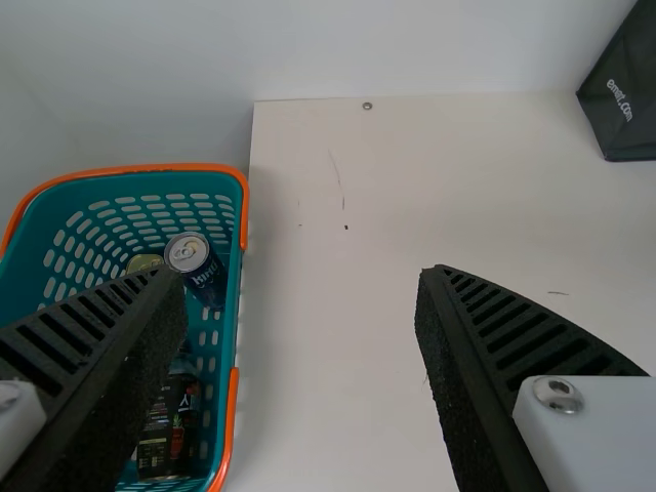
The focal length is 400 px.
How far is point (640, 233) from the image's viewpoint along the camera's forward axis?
1.594 feet

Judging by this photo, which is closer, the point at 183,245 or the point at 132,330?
the point at 132,330

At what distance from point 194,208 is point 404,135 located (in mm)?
313

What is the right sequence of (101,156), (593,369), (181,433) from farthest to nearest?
1. (101,156)
2. (181,433)
3. (593,369)

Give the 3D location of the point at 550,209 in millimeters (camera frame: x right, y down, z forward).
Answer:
(283, -39, 505)

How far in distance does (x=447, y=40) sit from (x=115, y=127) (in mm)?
519

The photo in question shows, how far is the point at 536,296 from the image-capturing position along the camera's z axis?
456 millimetres

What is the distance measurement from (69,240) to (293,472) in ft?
1.310

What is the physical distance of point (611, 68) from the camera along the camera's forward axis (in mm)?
526

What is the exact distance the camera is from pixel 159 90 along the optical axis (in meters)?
0.578

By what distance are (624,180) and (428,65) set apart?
0.302m

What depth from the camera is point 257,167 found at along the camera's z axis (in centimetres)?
54.8

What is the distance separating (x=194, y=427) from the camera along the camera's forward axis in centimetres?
49.5

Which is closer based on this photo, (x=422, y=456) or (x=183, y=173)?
(x=422, y=456)

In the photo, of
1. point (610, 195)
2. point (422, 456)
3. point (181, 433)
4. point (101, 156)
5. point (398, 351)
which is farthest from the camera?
point (101, 156)

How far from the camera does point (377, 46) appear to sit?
1.728 feet

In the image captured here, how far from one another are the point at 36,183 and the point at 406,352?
0.587 meters

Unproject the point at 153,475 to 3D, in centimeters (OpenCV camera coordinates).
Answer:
(-20.0, 26.9, 45.3)

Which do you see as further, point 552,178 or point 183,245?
point 552,178

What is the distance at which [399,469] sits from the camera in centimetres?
38.1

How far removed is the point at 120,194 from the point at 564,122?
0.626m

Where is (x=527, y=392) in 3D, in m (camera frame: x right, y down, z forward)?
(0.033, 0.025, 0.066)

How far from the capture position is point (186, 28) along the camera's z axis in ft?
1.632
